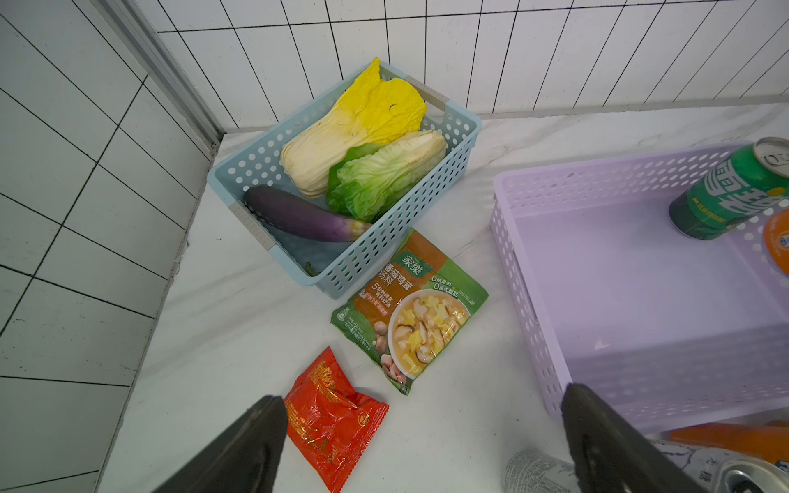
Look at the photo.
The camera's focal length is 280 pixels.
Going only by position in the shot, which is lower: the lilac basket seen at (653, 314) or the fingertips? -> The fingertips.
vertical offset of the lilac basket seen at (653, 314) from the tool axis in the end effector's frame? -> Down by 12.5cm.
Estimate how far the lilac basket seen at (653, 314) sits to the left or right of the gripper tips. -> Right by 28.9cm.
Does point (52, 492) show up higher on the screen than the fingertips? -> Nope.
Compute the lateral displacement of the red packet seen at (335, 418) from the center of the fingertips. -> Left by 7.2cm.
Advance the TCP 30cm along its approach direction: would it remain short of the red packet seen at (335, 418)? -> Nope.
